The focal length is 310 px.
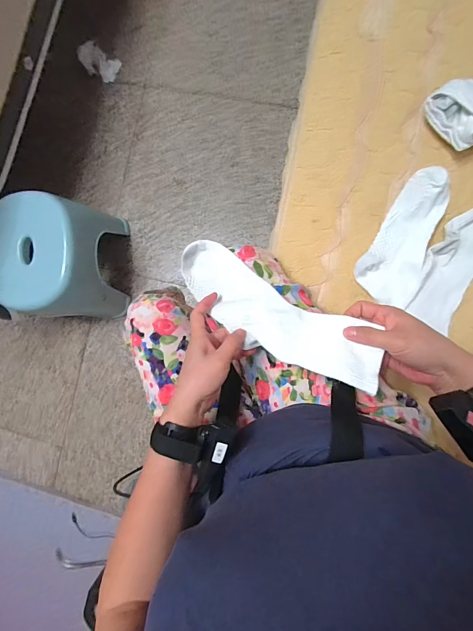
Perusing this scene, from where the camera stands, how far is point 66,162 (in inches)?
41.24

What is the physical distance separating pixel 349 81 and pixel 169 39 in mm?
795

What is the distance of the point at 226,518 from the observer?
10.04 inches

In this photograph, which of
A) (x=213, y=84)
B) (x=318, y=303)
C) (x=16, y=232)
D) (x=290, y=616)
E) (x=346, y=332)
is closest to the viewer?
(x=290, y=616)

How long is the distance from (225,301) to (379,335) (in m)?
0.201

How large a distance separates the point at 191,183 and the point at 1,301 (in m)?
0.605

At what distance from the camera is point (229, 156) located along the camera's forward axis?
953 mm

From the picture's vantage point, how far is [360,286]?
488 millimetres

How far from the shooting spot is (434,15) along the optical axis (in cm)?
48.0

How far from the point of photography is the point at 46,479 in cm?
102.1

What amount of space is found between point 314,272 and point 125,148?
2.714 ft

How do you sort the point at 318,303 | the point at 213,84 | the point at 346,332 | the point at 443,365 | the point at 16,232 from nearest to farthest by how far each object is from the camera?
the point at 443,365, the point at 346,332, the point at 318,303, the point at 16,232, the point at 213,84

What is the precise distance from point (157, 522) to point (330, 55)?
2.348 feet

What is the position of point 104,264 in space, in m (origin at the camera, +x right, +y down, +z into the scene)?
(-0.396, -0.152, 0.936)

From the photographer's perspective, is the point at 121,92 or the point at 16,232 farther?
the point at 121,92

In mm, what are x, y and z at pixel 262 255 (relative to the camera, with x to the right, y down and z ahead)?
(39, -89, 464)

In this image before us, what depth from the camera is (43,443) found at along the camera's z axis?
103.1 centimetres

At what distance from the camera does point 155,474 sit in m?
0.332

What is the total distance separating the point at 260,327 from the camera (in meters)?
0.394

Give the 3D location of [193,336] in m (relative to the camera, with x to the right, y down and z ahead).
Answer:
(-0.053, 0.026, 0.391)

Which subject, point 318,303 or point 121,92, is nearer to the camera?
point 318,303

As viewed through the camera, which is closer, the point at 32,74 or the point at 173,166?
the point at 32,74

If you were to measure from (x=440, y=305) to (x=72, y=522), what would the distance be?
1165mm
